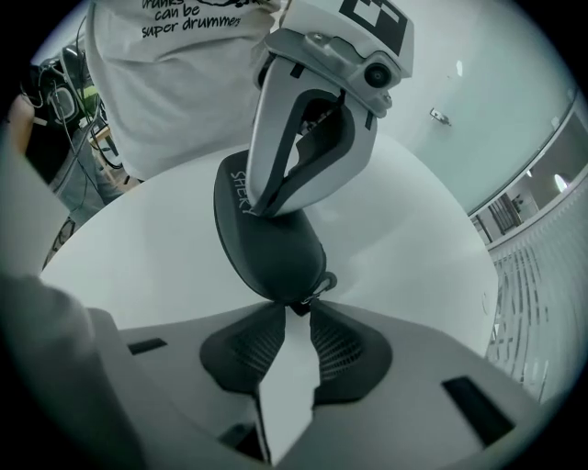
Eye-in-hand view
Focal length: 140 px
- the surface at [186, 285] distance from viewpoint: 122 millimeters
- the surface at [181, 257] depth (from camera): 135 millimeters
- viewer distance to the surface at [256, 182]: 72 millimeters
- estimated depth of the surface at [385, 213]: 196 millimeters
- range offset the surface at [380, 181] behind the surface at [329, 242]: 70 millimeters
- the surface at [299, 278] distance to camera: 92 millimeters
